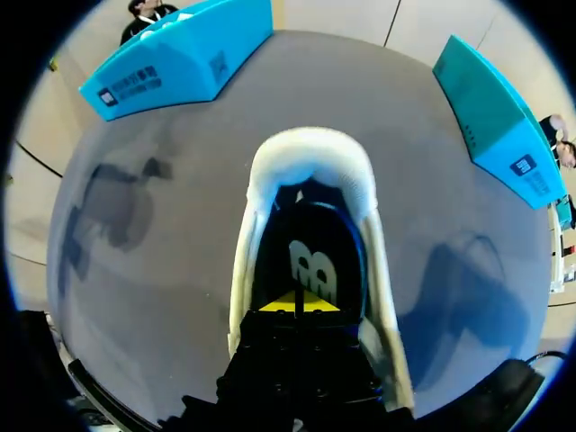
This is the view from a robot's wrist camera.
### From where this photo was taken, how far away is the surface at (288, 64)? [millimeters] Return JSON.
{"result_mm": 236}

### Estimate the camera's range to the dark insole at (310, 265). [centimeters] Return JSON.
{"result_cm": 10.0}

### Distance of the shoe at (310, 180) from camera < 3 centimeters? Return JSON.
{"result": false}

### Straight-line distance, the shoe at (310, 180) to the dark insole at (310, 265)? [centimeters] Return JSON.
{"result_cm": 5.0}

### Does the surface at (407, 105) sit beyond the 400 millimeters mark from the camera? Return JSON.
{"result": false}

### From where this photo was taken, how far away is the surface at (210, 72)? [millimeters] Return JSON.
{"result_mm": 172}

